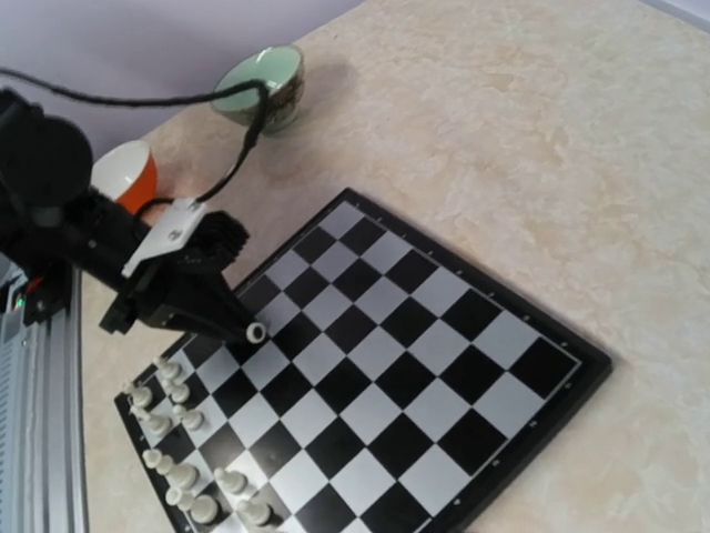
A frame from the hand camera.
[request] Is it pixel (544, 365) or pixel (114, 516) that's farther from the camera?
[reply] pixel (114, 516)
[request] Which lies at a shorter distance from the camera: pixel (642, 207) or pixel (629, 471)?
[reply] pixel (629, 471)
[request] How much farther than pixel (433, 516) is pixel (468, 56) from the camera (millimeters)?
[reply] 286
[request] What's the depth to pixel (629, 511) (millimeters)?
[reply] 278
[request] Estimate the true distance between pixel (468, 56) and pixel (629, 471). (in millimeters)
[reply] 461
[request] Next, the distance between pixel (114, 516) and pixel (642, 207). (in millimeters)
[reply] 472
